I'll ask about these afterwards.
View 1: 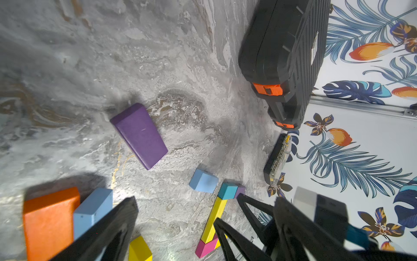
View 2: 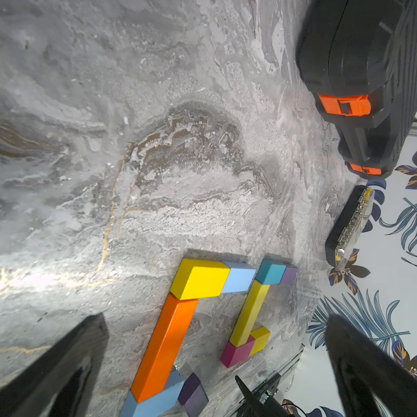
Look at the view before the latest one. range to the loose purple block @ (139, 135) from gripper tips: 8.5 cm
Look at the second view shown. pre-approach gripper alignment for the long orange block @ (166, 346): left: 4.4 cm and down: 11.4 cm
